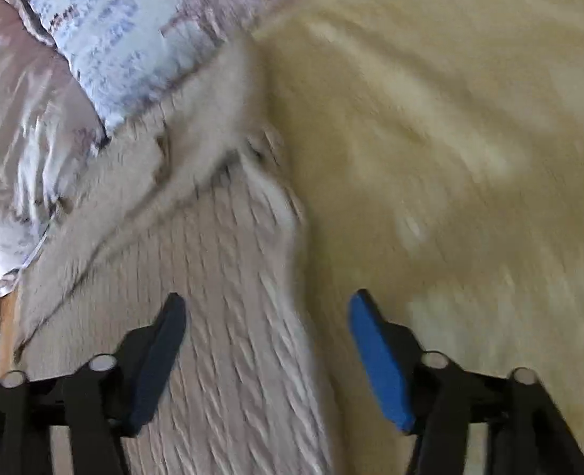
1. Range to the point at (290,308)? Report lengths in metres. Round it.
0.14
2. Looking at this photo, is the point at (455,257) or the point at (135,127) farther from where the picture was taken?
point at (135,127)
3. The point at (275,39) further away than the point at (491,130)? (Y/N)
Y
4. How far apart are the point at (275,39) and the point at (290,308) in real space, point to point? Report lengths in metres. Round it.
0.23
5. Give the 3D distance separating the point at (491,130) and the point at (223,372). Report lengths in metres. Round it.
0.16
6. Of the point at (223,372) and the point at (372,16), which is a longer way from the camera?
point at (372,16)
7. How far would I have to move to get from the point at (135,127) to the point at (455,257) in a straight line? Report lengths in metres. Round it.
0.34
